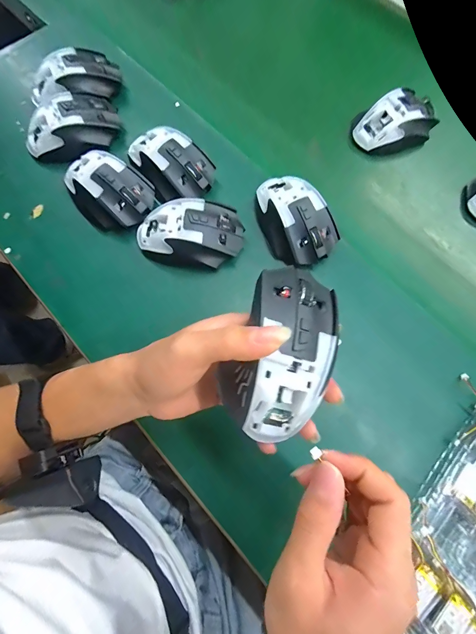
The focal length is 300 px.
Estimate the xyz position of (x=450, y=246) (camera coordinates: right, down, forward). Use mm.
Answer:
(257, -86, 366)

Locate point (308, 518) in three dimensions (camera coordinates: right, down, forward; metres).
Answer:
(0.038, 0.109, 0.164)

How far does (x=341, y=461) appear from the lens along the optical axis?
0.173 meters

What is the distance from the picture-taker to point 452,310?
0.346 meters

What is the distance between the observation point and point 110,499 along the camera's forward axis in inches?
13.94

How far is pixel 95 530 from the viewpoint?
0.315 m

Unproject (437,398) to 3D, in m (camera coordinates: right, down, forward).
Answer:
(0.206, 0.084, 0.312)

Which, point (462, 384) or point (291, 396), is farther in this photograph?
point (462, 384)

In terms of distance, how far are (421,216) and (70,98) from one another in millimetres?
457

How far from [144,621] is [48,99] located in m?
0.578

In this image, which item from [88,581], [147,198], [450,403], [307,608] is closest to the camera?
[307,608]

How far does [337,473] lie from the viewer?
168mm

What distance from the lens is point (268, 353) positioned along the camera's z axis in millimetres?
167

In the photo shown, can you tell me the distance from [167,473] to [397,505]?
0.313 meters

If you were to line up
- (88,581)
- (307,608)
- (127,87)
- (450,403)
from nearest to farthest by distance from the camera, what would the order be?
(307,608)
(88,581)
(450,403)
(127,87)

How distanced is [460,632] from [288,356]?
0.849 feet

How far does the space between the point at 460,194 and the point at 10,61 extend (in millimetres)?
655

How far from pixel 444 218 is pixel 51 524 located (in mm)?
564

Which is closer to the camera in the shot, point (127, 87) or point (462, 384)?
point (462, 384)

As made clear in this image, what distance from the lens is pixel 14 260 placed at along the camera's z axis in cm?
34.5

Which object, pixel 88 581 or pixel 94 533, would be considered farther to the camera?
pixel 94 533

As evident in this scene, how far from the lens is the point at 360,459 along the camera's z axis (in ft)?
0.564

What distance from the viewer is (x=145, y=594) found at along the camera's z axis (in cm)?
28.7
